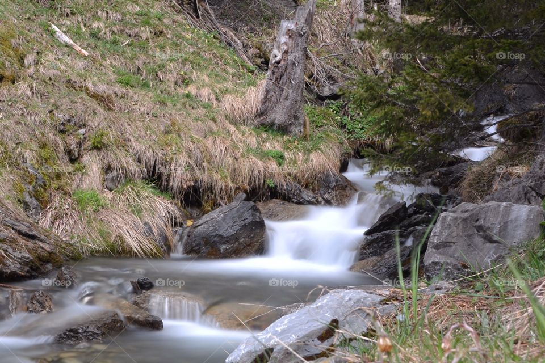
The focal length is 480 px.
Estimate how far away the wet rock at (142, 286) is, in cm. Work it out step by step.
Endpoints: (132, 290), (153, 283)
Real span ≈ 23.6 cm
Span in pixels = √((153 - 132)² + (290 - 283)²) = 22 px
Distance = focal length × real span / span in pixels = 480 × 23.6 / 22 = 514.9 cm
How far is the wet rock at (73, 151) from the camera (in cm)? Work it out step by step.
Endpoints: (73, 136), (73, 162)
Real span ≈ 40.6 cm
Span in pixels = 162 - 136 = 26 px
Distance = focal length × real span / span in pixels = 480 × 40.6 / 26 = 749.5 cm
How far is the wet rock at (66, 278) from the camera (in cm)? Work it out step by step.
Endpoints: (66, 265), (66, 288)
Real span ≈ 23.6 cm
Span in pixels = 288 - 265 = 23 px
Distance = focal length × real span / span in pixels = 480 × 23.6 / 23 = 492.5 cm
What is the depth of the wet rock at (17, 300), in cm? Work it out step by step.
Endpoints: (14, 289), (14, 314)
Real span ≈ 23.6 cm
Span in pixels = 314 - 289 = 25 px
Distance = focal length × real span / span in pixels = 480 × 23.6 / 25 = 453.1 cm
